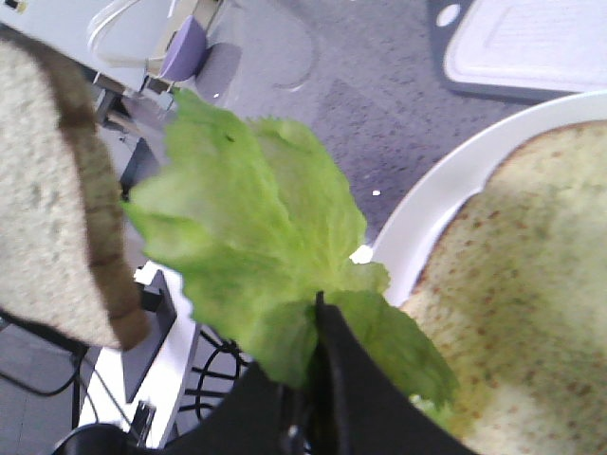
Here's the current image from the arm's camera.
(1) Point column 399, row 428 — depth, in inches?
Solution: 2.6 in.
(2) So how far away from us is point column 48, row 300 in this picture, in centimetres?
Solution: 21.4 cm.
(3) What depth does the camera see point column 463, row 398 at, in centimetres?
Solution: 16.5 cm.
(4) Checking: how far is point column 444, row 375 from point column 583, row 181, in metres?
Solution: 0.085 m.
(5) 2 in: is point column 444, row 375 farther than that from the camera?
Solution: Yes.
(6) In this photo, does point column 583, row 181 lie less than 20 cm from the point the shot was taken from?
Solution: Yes.
